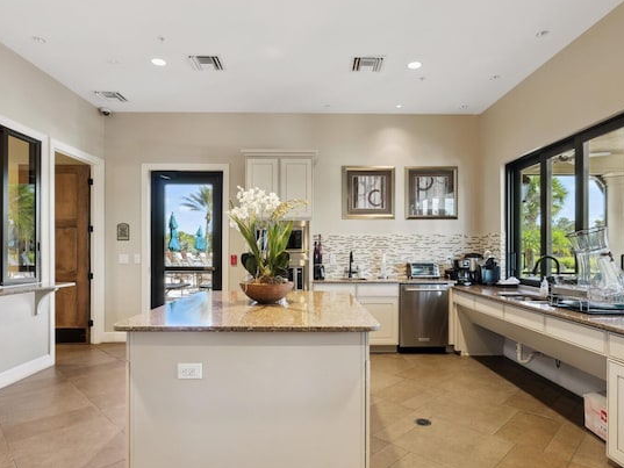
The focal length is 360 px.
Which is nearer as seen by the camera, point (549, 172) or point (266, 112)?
point (549, 172)

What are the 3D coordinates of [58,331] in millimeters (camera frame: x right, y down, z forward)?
(-3445, 1334, 4897)

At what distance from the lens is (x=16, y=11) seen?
2.96m

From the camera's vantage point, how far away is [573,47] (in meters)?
3.30

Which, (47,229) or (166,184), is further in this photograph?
(166,184)

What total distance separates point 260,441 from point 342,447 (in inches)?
16.4

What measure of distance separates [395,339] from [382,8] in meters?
3.49

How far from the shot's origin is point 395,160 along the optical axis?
5091mm

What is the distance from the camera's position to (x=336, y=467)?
1.82 m

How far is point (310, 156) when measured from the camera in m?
4.70

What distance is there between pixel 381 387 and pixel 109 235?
4049 mm

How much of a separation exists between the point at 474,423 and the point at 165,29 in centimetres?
404

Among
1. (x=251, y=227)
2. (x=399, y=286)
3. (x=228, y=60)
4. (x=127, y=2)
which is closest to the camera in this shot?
(x=251, y=227)

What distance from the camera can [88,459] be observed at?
2190mm

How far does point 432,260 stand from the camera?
198 inches

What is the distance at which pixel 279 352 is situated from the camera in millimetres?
1829

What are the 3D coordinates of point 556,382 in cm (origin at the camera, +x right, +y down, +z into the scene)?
(234, 143, 344)

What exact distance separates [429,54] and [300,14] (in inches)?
53.5

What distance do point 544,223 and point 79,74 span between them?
17.4ft

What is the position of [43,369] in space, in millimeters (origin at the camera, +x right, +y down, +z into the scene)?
(-2876, 1462, 3841)

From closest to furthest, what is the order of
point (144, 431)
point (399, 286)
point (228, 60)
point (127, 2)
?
point (144, 431), point (127, 2), point (228, 60), point (399, 286)

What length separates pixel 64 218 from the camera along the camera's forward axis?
4929 millimetres

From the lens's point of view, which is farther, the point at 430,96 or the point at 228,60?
the point at 430,96
